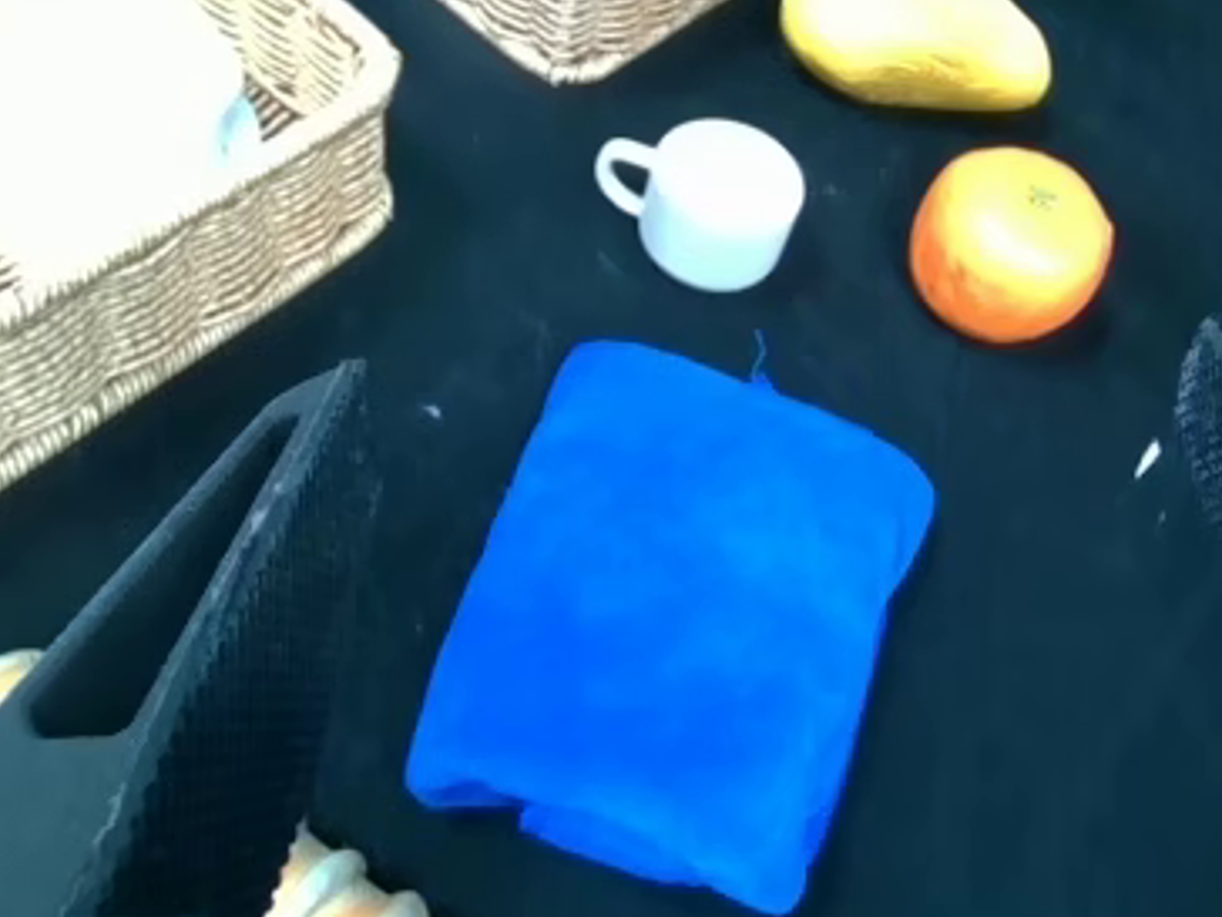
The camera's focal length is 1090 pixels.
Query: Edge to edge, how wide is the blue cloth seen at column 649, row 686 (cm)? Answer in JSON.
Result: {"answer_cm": 11.4}
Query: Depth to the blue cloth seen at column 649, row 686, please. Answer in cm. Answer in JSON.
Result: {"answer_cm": 28.2}
